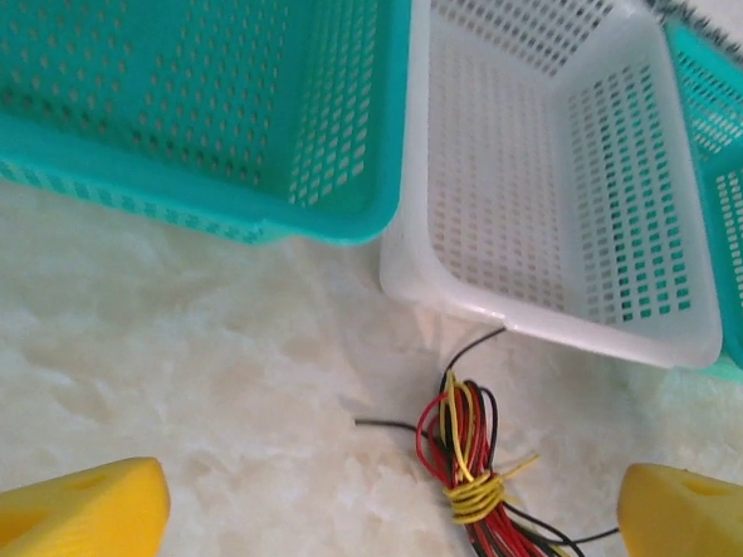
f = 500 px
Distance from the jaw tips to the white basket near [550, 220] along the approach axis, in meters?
Roughly 0.37 m.
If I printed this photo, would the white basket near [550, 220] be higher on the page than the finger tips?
Yes.
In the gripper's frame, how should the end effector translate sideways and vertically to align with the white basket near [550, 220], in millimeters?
The in-plane displacement from the gripper axis to the white basket near [550, 220] amounts to 143 mm to the right and 55 mm down.
